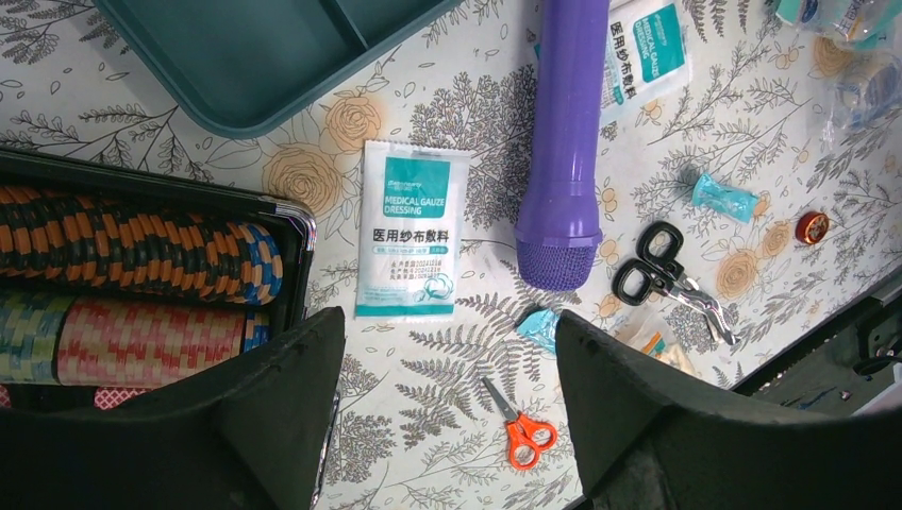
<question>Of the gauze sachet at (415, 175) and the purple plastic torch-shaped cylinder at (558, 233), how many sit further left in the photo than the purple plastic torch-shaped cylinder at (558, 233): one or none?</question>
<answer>one</answer>
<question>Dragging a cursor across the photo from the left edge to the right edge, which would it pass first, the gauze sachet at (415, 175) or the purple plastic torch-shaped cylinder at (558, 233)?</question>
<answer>the gauze sachet</answer>
